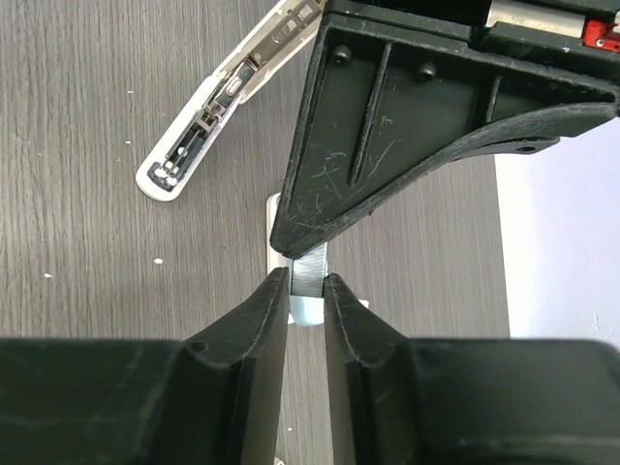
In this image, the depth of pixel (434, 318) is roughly four hundred forty-five millimetres.
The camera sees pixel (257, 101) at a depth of three hundred thirteen millimetres.
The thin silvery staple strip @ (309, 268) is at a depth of one hundred forty-three millimetres.
